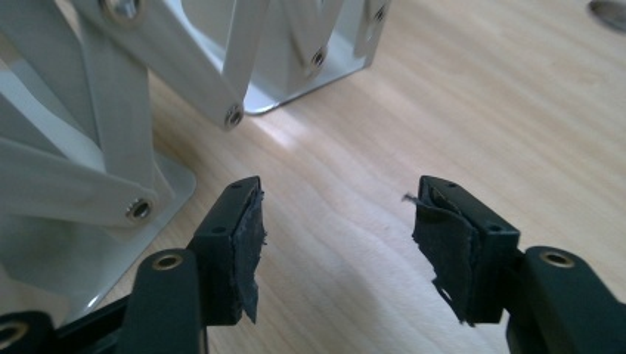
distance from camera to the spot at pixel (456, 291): 7cm
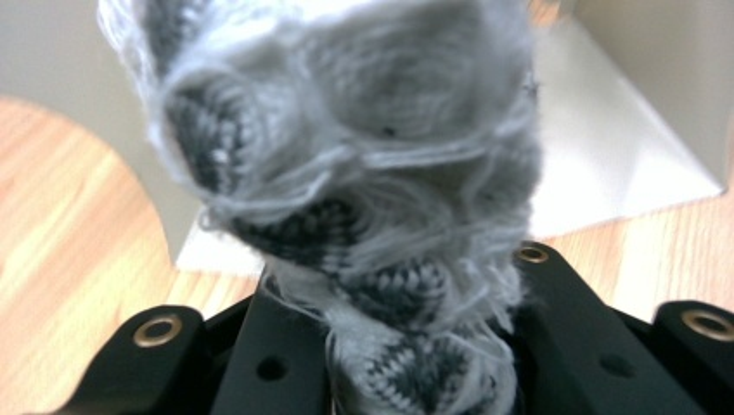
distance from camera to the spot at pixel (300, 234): 5cm
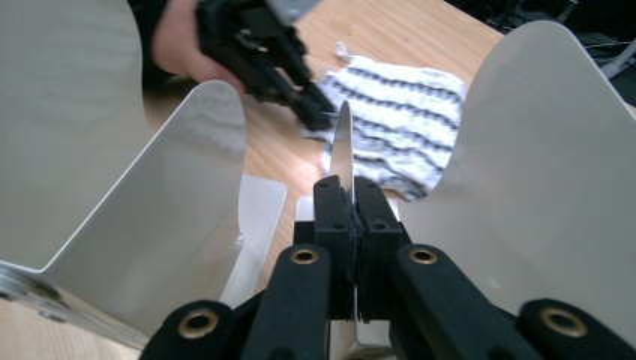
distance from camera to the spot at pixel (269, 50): 28cm
